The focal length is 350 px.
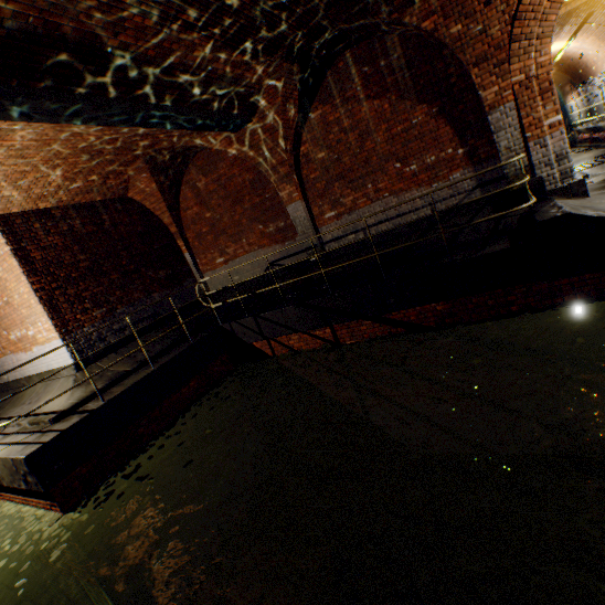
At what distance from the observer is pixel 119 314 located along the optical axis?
9.64 meters

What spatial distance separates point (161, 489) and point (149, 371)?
2.43m

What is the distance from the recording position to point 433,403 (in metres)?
7.74

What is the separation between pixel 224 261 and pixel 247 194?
2419mm

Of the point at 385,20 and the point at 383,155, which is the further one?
the point at 383,155

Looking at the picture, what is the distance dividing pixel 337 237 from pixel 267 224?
7.21ft

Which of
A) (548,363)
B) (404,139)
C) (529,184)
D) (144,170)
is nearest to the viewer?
(548,363)

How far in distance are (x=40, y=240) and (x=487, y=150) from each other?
10.4 metres

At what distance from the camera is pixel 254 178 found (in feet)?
33.1

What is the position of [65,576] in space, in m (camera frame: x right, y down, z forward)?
(-4.93, 5.70, 7.20)

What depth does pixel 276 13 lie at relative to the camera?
18.0 feet

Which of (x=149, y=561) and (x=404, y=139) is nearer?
(x=149, y=561)

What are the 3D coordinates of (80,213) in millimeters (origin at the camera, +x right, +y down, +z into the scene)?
(-6013, -2399, 9331)

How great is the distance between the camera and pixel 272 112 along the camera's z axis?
8130 millimetres

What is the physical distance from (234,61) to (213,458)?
27.5 feet

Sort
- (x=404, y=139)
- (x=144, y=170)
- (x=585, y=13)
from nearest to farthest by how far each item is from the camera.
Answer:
1. (x=404, y=139)
2. (x=144, y=170)
3. (x=585, y=13)

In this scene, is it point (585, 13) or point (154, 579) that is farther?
point (585, 13)

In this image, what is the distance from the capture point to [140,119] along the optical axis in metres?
5.89

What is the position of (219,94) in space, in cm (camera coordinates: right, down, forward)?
(-162, -402, 677)

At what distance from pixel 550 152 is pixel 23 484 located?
37.5 ft

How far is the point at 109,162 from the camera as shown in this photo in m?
8.41

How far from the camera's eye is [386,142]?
8298 mm

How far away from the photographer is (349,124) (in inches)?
334
